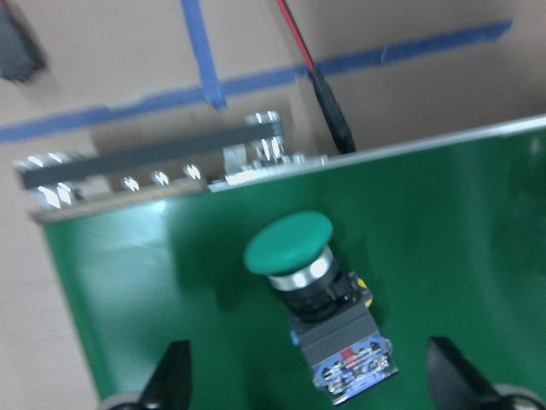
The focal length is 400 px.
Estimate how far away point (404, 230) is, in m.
0.182
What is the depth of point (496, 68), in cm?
24.6
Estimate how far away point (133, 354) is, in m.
0.184
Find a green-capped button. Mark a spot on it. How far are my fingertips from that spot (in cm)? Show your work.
Where the fingertips would meet: pixel (305, 348), depth ≈ 16.0 cm
Green-capped button: pixel (291, 243), depth ≈ 17.4 cm
Ahead = object depth - fingertip depth = 17.4 - 16.0 = 1.4 cm
Right of the fingertips ≈ -0.5 cm
Down from the fingertips ≈ -4.1 cm
Straight-line distance = √(ahead² + right² + down²) = √(1.4² + (-0.5)² + (-4.1)²) = 4.4 cm
